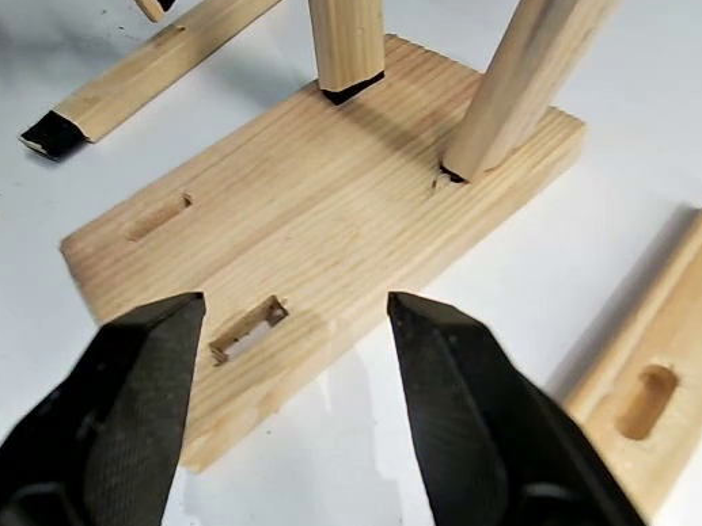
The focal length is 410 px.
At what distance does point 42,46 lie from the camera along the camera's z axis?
1.165 ft

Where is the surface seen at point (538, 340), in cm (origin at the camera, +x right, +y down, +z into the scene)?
(7.6, 3.2, 17.6)

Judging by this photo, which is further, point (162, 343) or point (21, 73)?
point (21, 73)

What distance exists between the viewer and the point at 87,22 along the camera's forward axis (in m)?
0.369

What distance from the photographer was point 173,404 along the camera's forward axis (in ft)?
0.259

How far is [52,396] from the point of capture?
0.058 m

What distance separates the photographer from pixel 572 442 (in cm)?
5.9

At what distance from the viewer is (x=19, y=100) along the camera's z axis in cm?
31.4

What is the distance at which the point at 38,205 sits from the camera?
249 millimetres

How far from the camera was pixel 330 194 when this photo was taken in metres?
0.192

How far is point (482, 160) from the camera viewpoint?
0.181 metres

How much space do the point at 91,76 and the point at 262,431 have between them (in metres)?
0.322

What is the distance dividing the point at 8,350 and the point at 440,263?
8.61 inches

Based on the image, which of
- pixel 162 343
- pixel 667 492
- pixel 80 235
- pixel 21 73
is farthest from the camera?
pixel 21 73

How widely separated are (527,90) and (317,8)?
0.367ft

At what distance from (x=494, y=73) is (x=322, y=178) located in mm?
82

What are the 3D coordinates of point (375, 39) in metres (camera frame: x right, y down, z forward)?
(0.012, -0.114, 0.217)

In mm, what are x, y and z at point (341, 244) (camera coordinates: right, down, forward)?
(-4, -8, 176)

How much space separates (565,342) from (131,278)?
0.617 ft

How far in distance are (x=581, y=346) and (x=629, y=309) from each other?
0.026 meters

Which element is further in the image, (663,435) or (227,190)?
(227,190)

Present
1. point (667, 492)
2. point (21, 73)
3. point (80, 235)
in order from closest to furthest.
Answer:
point (667, 492)
point (80, 235)
point (21, 73)

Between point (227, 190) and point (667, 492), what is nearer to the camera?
point (667, 492)
